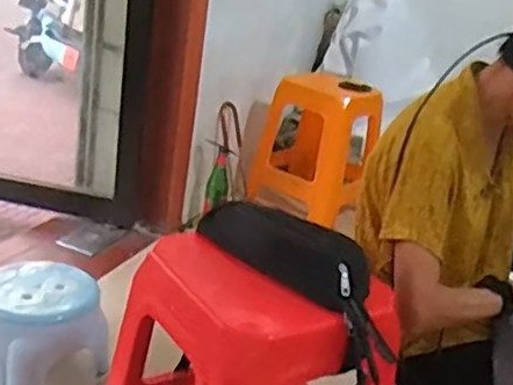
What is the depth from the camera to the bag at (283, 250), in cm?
99.5
